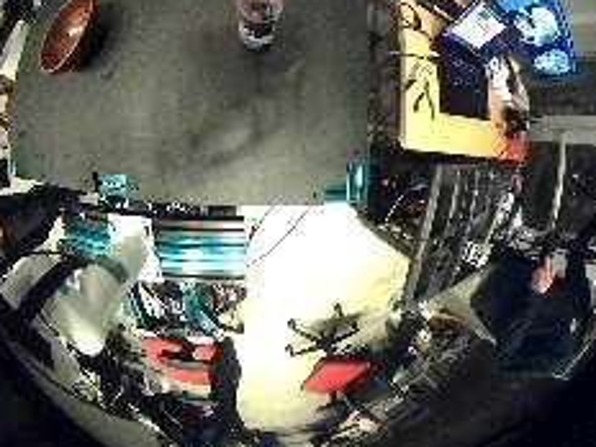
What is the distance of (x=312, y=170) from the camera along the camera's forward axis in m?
0.379

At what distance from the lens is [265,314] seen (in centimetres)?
175.9

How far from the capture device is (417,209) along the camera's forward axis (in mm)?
1372

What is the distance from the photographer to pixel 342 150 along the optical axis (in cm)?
37.9

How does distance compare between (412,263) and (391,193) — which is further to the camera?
(391,193)

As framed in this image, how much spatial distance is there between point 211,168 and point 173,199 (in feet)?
0.330

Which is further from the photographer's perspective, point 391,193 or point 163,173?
point 391,193

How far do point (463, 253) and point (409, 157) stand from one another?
0.442 metres

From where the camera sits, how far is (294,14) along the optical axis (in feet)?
0.769

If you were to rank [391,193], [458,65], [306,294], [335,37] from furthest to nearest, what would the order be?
[306,294], [391,193], [458,65], [335,37]

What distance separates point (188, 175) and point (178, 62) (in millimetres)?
221

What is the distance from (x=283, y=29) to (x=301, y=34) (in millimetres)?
40

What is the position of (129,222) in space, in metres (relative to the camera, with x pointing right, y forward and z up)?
(-0.427, 0.416, -0.037)

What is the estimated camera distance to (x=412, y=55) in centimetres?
33.2

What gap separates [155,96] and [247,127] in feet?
0.643

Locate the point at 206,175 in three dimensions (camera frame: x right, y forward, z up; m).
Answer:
(-0.171, 0.336, 0.078)

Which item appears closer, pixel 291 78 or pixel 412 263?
pixel 291 78

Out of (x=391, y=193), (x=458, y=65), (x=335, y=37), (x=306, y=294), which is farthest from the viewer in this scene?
(x=306, y=294)

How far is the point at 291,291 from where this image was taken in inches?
67.38

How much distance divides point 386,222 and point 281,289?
3.226 ft

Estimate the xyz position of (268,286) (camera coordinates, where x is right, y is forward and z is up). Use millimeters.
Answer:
(-233, 1632, -522)

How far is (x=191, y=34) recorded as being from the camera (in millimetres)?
217

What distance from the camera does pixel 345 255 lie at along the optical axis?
170.8 centimetres
